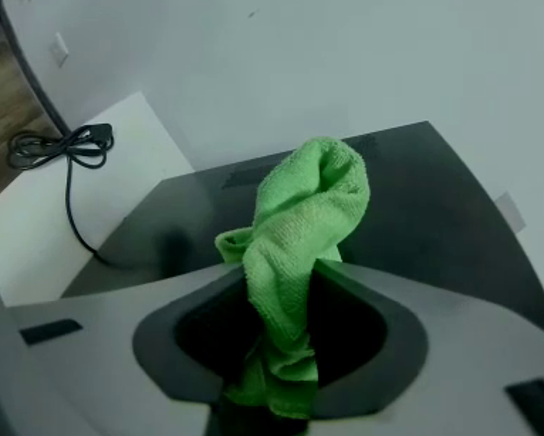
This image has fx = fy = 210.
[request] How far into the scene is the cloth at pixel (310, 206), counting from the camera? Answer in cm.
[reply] roughly 10.1 cm
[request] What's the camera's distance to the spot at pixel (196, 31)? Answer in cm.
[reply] roughly 33.3 cm
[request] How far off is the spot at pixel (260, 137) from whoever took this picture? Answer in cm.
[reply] roughly 51.5 cm
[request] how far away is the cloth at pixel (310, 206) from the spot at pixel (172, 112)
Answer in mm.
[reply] roughly 568 mm
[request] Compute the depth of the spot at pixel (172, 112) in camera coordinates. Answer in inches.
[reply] roughly 19.9 in
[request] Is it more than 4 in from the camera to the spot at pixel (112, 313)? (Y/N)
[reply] N
